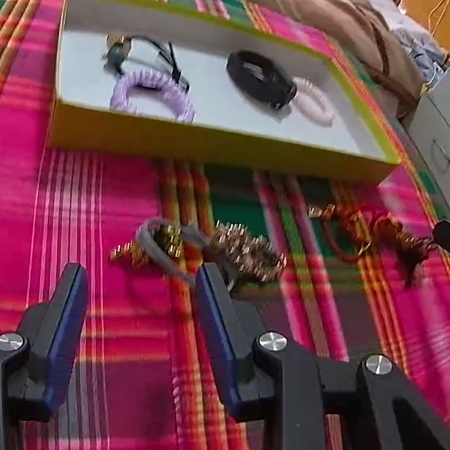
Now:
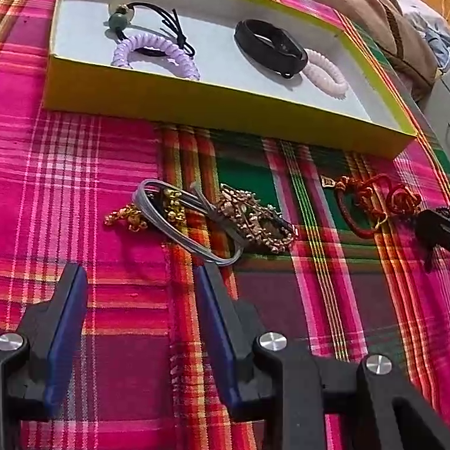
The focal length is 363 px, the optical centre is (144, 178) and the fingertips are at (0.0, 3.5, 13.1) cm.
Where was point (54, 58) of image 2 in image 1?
[59, 101]
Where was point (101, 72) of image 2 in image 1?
[103, 115]
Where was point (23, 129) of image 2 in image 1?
[29, 167]
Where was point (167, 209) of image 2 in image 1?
[167, 244]
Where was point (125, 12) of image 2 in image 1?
[122, 45]
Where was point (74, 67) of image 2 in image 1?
[79, 111]
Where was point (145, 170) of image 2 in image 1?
[145, 207]
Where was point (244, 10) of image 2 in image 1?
[236, 41]
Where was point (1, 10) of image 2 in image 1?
[2, 41]
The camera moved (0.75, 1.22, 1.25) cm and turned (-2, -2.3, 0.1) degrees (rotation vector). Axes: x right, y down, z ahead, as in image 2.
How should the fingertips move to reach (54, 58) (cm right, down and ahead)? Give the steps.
Match in image 1: (59, 101)
Lens distortion: too large to triangulate
Estimated depth ≈ 15.5 cm
Right of the camera ≈ -4.1 cm
Down from the camera ≈ -5.5 cm
From the fingertips = (right, down, depth) - fingertips = (-4.1, -5.5, 15.5) - (0.0, 3.5, 13.1) = (-4.1, -9.0, 2.4) cm
Between the fingers? no
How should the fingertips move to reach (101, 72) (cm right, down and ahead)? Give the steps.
Match in image 1: (103, 115)
Lens distortion: too large to triangulate
Estimated depth ≈ 16.3 cm
Right of the camera ≈ -2.0 cm
Down from the camera ≈ -4.9 cm
From the fingertips = (right, down, depth) - fingertips = (-2.0, -4.9, 16.3) - (0.0, 3.5, 13.1) = (-2.0, -8.4, 3.2) cm
Between the fingers? no
